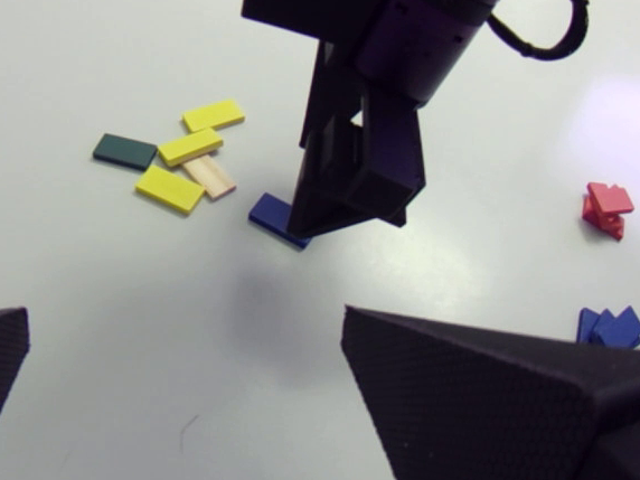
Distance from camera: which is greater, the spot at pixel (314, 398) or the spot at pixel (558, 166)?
The spot at pixel (558, 166) is the farther one.

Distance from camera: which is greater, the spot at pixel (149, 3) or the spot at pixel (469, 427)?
The spot at pixel (149, 3) is the farther one.

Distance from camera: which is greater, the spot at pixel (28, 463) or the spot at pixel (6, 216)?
The spot at pixel (6, 216) is the farther one.

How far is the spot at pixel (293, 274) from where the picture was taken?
Close to 30.4 centimetres.

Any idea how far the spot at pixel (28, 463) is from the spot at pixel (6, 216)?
It's about 16.5 centimetres.

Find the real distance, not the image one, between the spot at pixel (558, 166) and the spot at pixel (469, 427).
I get 38.2 centimetres.

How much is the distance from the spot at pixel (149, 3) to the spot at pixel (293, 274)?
Roughly 31.5 centimetres.

